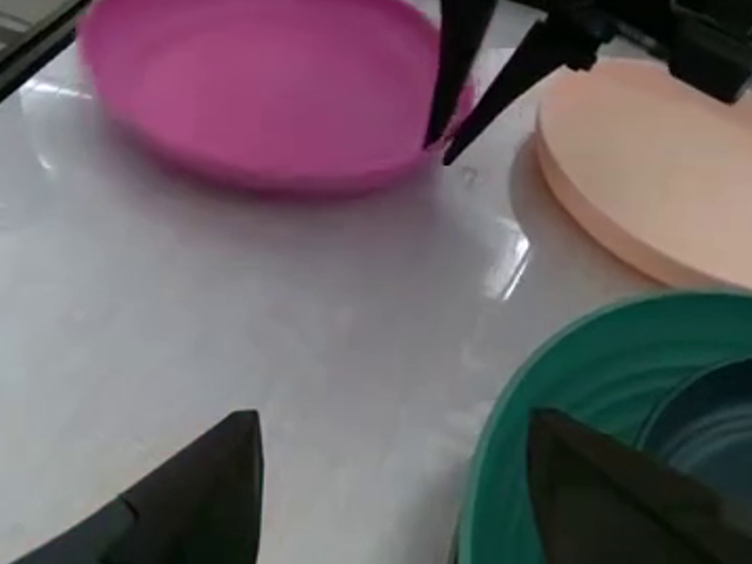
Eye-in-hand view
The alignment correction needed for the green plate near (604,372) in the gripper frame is 3.4 in to the right and 1.5 in down.
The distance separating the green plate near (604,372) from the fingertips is 6.1 in.
